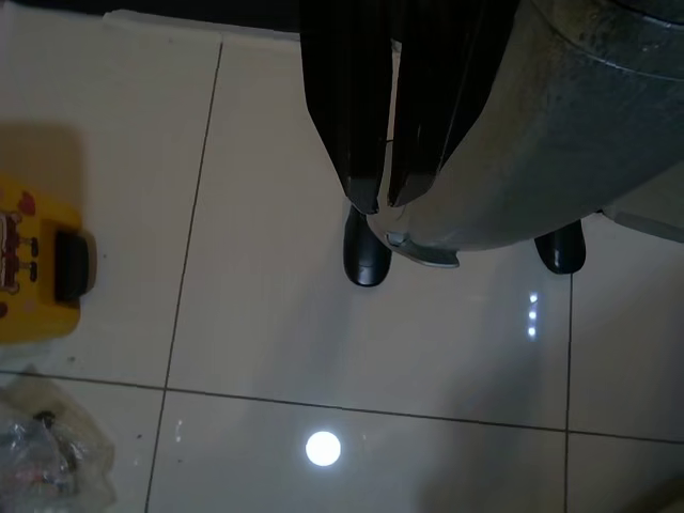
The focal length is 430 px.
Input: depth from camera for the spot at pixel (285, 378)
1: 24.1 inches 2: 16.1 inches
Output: 1
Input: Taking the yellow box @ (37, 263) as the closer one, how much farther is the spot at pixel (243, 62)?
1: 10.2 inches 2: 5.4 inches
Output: 2
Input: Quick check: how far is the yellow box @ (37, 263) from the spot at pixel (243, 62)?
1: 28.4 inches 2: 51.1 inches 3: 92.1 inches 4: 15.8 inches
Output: 4
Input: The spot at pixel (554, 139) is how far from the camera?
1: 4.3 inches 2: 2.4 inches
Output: 1
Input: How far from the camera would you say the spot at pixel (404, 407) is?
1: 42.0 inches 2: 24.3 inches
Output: 2
